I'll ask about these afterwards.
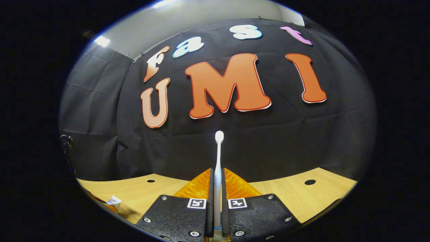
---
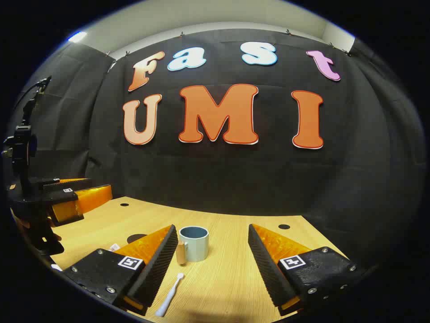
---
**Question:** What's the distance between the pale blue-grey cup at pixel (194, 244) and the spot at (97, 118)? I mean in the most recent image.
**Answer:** 33 inches

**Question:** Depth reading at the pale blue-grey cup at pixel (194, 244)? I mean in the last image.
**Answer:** About 11 inches.

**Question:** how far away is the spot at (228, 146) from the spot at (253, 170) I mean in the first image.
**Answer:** Somewhere around 7 inches.

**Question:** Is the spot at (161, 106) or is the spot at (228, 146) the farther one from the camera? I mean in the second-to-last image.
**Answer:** The spot at (161, 106) is deeper.

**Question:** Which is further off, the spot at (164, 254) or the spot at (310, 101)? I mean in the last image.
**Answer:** Farther: the spot at (310, 101)

